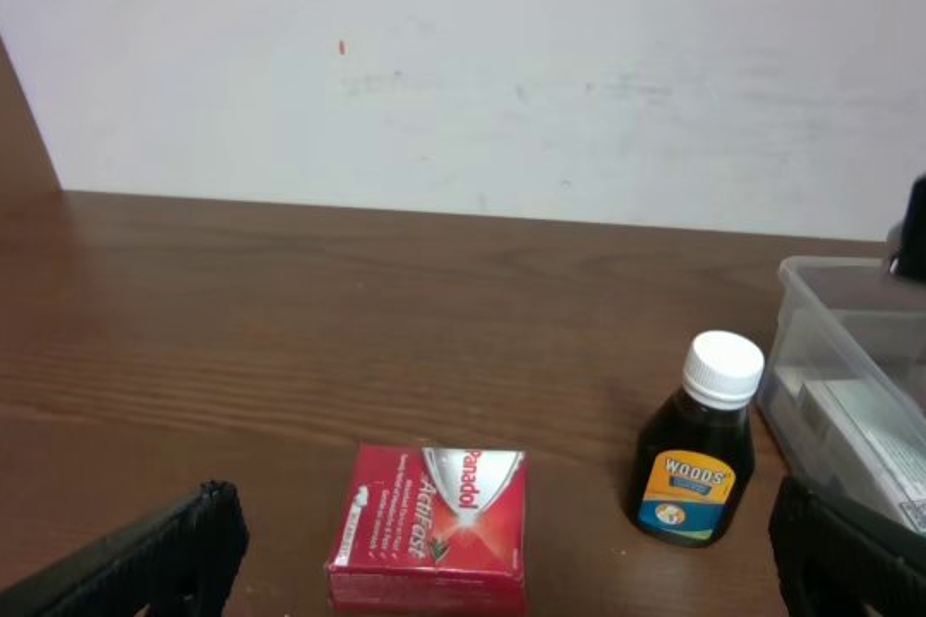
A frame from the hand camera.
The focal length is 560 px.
1. Tell me whether the white cap near (724, 362) is left or right of the end effector.
[A] left
[B] right
B
2. To point the jaws dead-on at the red box near (427, 556), how much should they move horizontally and vertically in the gripper's frame?
[A] 2.8 cm to the right, 12.7 cm down
[B] 2.8 cm to the left, 12.7 cm up
[C] 2.8 cm to the right, 12.7 cm up
[D] 2.8 cm to the left, 12.7 cm down
D
3. Estimate the straight-line distance from the gripper tips to the bottle near (693, 451).
[A] 17.7 cm
[B] 10.5 cm
A
4. How far is the fingertip position from the container near (889, 350)?
[A] 23.9 cm
[B] 36.9 cm
B
5. Estimate how much forward motion is left before the fingertips draw level with the red box near (427, 556).
[A] 14.5 cm
[B] 9.6 cm
B
6. Does the TCP fall short of the white cap near (724, 362) after 7 cm along its heading?
[A] Yes
[B] No
A
